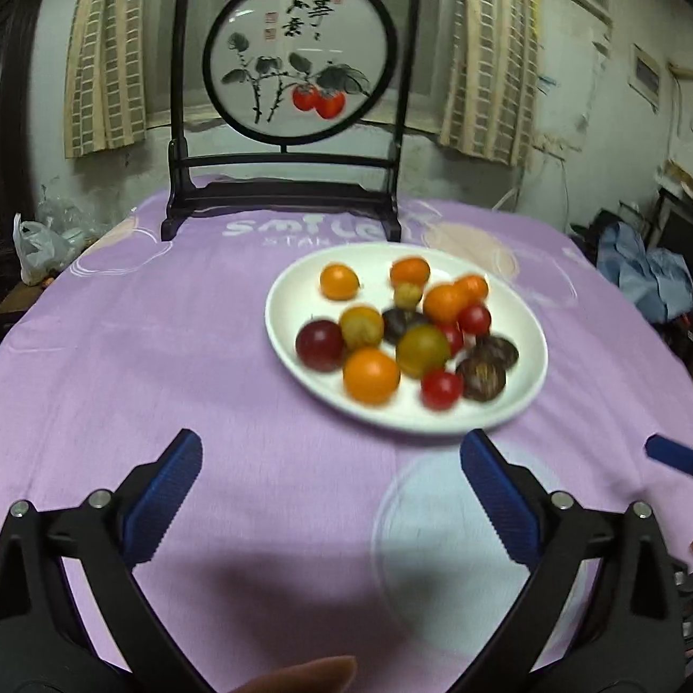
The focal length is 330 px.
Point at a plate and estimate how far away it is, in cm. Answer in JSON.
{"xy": [296, 301], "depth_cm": 30.7}
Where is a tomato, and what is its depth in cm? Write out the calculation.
Location: (441, 388)
Opposite edges: (441, 410), (443, 370)
Size in the image = sqrt((443 - 441)^2 + (410 - 370)^2) = 40 px
Real size ≈ 2.8 cm
Distance = focal length * real size / size in the image = 330 * 2.8 / 40 = 23.1 cm
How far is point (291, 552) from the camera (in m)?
0.153
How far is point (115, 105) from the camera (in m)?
0.686
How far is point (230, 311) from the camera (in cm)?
30.4
